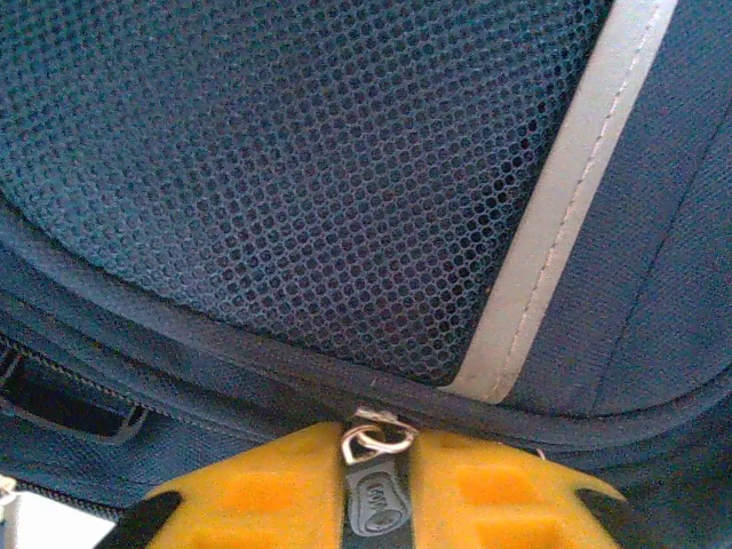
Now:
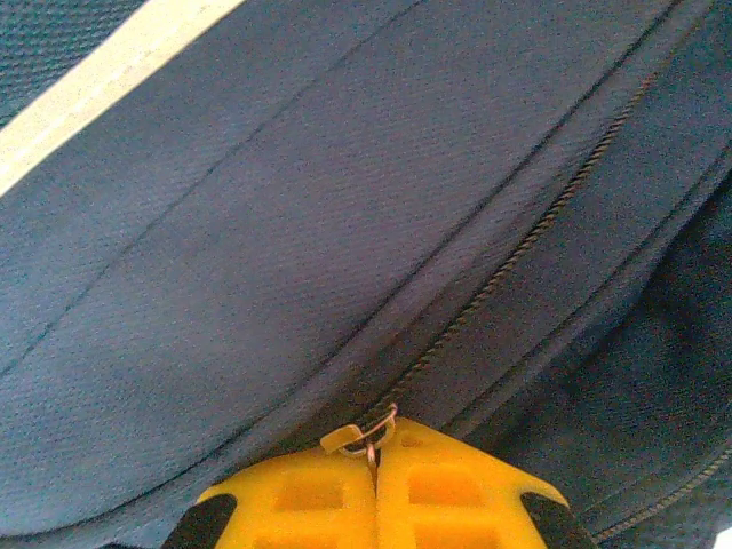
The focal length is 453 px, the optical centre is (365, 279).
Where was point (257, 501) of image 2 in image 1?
on the gripper
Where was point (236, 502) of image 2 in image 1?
on the gripper
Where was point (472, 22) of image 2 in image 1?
out of view
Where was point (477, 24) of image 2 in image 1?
out of view
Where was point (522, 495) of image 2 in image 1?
on the gripper
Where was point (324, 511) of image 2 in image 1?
on the gripper
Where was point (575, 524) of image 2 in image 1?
on the gripper
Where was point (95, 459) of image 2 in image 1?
out of view
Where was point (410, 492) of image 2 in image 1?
on the gripper
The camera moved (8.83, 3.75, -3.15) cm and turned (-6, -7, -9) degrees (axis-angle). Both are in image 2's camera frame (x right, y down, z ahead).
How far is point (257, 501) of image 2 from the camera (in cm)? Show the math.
In image 1: it moves with the camera, so can't triangulate
Estimated depth ≈ 6.2 cm
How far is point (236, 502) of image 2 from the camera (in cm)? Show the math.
In image 1: it moves with the camera, so can't triangulate
Estimated depth ≈ 6.1 cm
